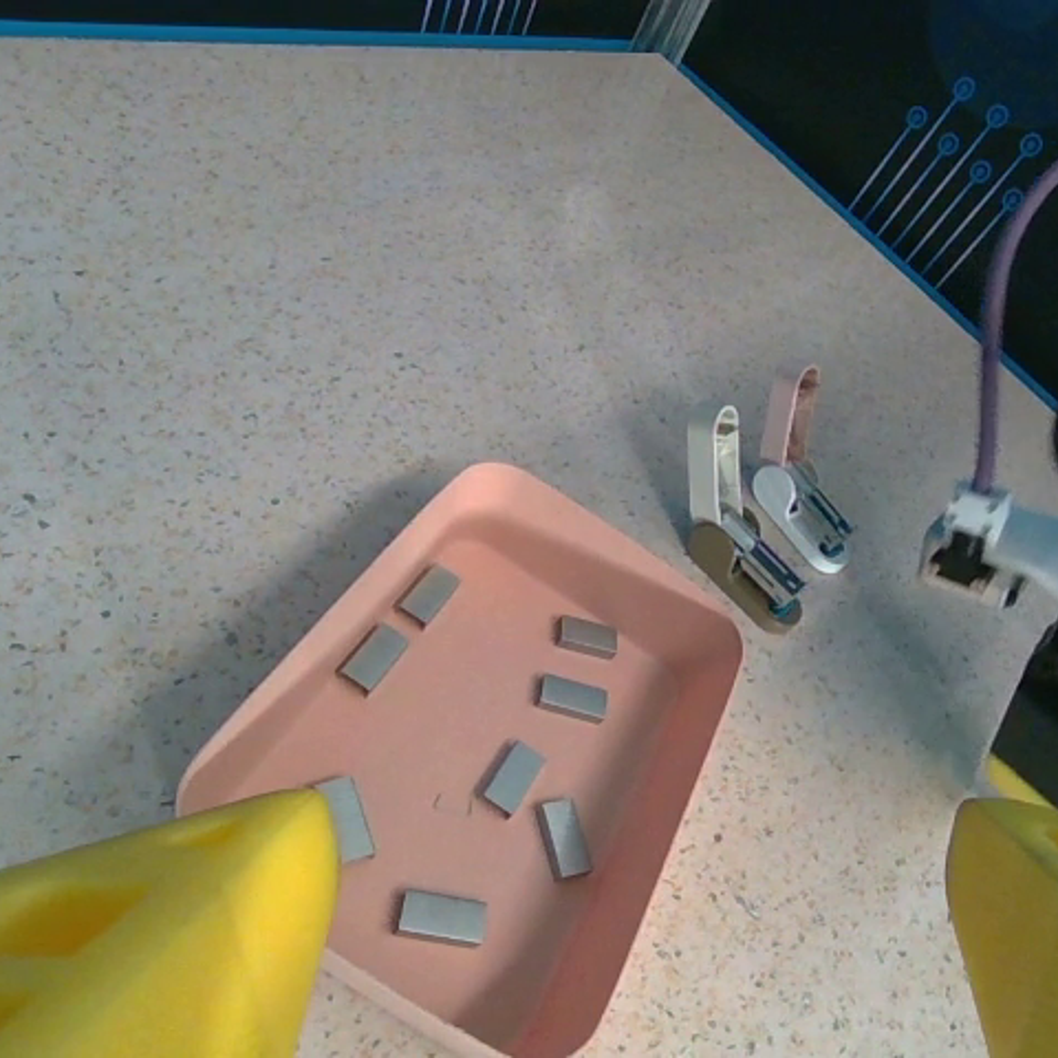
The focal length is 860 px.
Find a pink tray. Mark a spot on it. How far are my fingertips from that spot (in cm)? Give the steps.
Where the fingertips would meet: at (639, 843), depth ≈ 9.3 cm
Pink tray: at (527, 992), depth ≈ 26.5 cm
Ahead = object depth − fingertip depth = 26.5 − 9.3 = 17.2 cm
Right of the fingertips ≈ -3.2 cm
Down from the fingertips ≈ 11.0 cm
Straight-line distance = √(ahead² + right² + down²) = √(17.2² + (-3.2)² + 11.0²) = 20.7 cm
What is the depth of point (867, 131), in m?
0.767
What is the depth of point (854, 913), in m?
0.335
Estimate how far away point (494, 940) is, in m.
0.271
